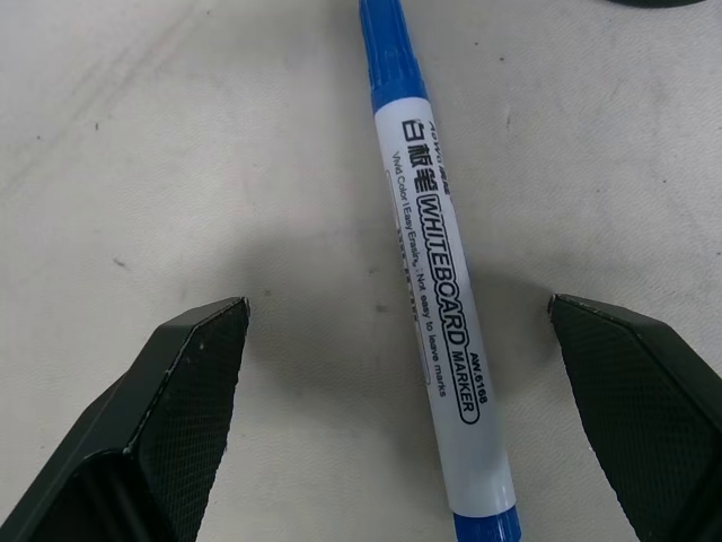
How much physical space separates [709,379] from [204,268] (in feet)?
0.348

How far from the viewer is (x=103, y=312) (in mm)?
118

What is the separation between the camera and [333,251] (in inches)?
4.39

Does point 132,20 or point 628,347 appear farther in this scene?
point 132,20

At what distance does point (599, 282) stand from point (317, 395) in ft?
0.242

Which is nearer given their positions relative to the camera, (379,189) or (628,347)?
(628,347)

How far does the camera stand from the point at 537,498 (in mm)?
102

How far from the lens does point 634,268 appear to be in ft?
0.347

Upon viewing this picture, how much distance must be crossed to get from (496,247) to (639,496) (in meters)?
0.058

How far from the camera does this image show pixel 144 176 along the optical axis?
119 mm

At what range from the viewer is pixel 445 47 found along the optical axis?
113 mm

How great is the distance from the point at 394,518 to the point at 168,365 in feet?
0.232

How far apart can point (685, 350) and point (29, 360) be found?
0.152 metres

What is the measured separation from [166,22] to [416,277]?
102 mm

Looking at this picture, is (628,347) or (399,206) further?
(399,206)

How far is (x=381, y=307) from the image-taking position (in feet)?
0.359

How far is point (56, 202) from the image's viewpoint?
0.403ft

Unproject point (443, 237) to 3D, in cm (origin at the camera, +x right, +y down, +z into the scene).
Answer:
(1.8, -0.8, 9.9)

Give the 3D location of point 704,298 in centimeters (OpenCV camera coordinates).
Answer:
(8.1, 0.6, 10.4)

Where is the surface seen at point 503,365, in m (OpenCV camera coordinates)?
(0.034, 0.022, 0.106)

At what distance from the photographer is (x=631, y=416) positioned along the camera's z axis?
73 millimetres
